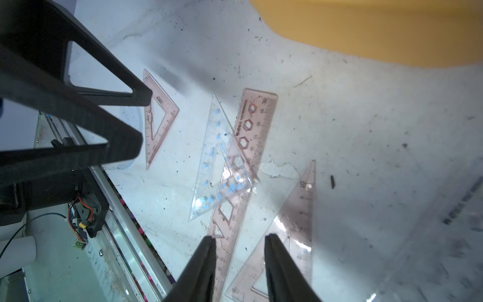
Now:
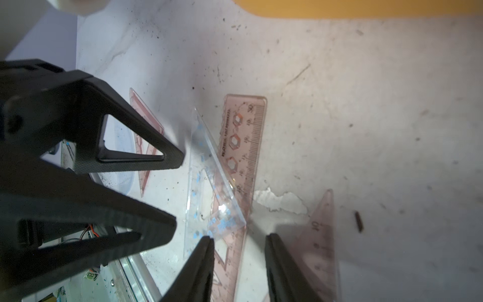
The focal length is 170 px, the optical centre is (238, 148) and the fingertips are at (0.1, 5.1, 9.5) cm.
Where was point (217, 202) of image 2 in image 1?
[228, 171]
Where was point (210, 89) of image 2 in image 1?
[230, 81]
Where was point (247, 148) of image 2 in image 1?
[259, 131]
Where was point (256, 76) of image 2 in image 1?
[271, 77]
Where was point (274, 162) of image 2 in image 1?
[278, 142]
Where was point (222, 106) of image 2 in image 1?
[240, 96]
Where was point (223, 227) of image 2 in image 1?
[231, 191]
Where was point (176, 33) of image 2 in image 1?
[201, 30]
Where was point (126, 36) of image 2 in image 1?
[145, 21]
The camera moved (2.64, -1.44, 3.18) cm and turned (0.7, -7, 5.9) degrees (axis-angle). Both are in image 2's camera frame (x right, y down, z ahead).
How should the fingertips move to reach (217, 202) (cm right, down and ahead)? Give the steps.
Match in image 1: (228, 171)
Lens distortion: small
With the camera's turn undone = (228, 171) rotated by (-0.7, 7, -5.9) degrees = (251, 173)
Shift in x = 251 - 217 = 34 px
Pixels from centre = 251 - 238 = 13 px
Depth = (focal length * move right - pixels from centre * move ahead) / shift = (170 * 2.64 - 13 * 3.18) / 34 = (448.8 - 41.34) / 34 = 407.46 / 34 = 12.0 cm
Right of the camera: about -1.5 cm
Down from the camera: about 3.6 cm
From the fingertips = (right, down, depth) - fingertips = (-1.5, 3.6, 12.0) - (0.1, 5.1, 9.5) = (-1.6, -1.5, 2.5) cm
Between the fingers? no
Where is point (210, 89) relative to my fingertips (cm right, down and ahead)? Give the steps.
Match in image 1: (230, 81)
Lens distortion: small
With the camera's turn undone = (230, 81) rotated by (-0.7, 7, -5.9) degrees = (244, 84)
Shift in x = 244 - 210 = 34 px
Pixels from centre = 244 - 238 = 6 px
Depth = (focal length * move right - pixels from centre * move ahead) / shift = (170 * 2.64 - 6 * 3.18) / 34 = (448.8 - 19.08) / 34 = 429.72 / 34 = 12.6 cm
Right of the camera: about -2.1 cm
Down from the camera: about -4.1 cm
From the fingertips = (right, down, depth) - fingertips = (-2.1, -4.1, 12.6) - (0.1, 5.1, 9.5) = (-2.2, -9.2, 3.1) cm
Between the fingers? no
